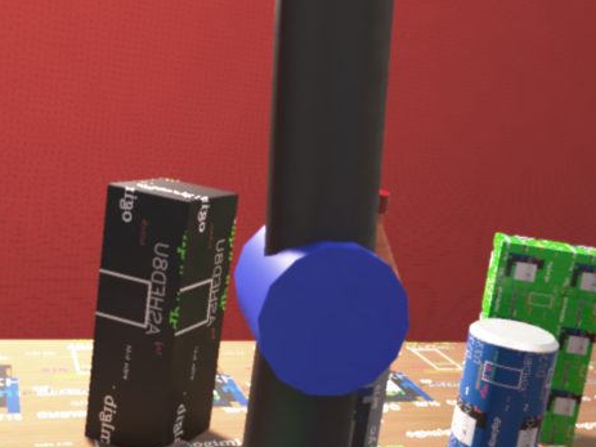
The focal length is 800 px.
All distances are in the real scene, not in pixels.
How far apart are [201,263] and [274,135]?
8.47 inches

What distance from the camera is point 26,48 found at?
2.267 metres

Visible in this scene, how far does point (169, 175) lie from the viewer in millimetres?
2540

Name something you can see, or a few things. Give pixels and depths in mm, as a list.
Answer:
- can (500, 408): 560 mm
- box (158, 312): 560 mm

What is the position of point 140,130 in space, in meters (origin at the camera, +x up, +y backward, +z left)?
(0.279, -2.467, 0.472)

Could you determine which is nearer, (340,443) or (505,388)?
(340,443)

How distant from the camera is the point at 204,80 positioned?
99.44 inches

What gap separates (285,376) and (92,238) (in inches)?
86.21

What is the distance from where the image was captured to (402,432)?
0.675 meters

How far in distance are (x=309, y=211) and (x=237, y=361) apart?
1.488ft

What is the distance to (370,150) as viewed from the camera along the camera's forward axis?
37.1 cm

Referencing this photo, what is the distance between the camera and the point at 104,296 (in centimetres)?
57.7

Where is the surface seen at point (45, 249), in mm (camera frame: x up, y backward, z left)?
(-77, -2410, 739)

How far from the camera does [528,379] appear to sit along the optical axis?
1.821 feet

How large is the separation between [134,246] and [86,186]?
1.937m

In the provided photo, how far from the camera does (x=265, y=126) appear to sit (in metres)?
2.660
